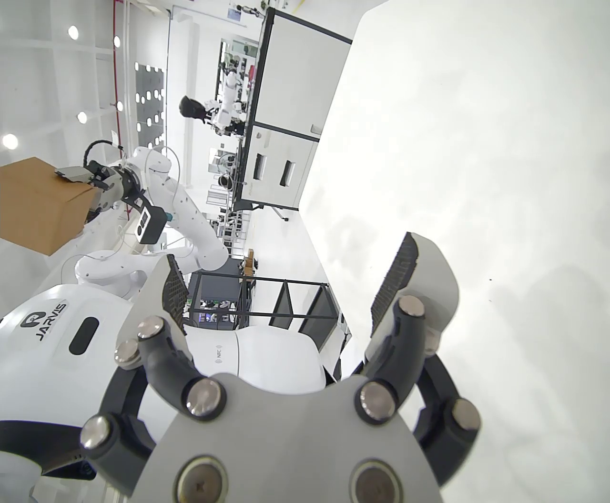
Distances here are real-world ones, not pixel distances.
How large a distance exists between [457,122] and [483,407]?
335 millimetres

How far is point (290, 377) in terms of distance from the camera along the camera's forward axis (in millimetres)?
459

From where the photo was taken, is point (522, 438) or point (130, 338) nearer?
point (130, 338)

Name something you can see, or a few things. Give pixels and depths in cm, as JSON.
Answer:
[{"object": "carton", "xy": [42, 210], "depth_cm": 24.9}, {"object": "cabinet", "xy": [281, 156], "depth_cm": 99.6}]

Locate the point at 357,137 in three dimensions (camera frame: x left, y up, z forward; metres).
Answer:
(-0.144, 0.249, 0.519)

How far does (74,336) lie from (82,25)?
283.34 inches

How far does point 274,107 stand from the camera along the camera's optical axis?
865mm

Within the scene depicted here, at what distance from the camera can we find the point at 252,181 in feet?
3.458

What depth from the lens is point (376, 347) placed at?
3.02 inches

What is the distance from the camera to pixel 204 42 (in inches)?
207.40

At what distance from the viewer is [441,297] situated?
7.8 cm

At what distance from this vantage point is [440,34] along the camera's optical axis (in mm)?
314

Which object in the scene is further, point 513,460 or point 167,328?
point 513,460

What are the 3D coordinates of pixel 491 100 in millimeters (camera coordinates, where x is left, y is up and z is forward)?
(-229, 168, 240)

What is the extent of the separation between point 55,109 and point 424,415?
21.629ft

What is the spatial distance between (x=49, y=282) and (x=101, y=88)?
4.397 meters

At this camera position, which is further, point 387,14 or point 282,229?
point 282,229

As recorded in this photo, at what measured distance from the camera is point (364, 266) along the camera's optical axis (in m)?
0.436
